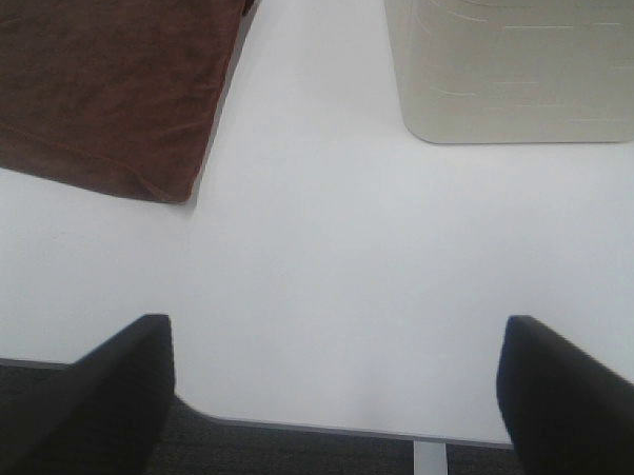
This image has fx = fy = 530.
[request] How much more must the gripper move forward for its fingers to be level with the beige bin seen at (501,60)?
[reply] about 10.7 in
[request] I'm aiming for the beige bin seen at (501,60): left or right from here?
[reply] right
[request] wrist view, how much up or down to line the jaws with the beige bin seen at (501,60)?
[reply] up 1.7 in
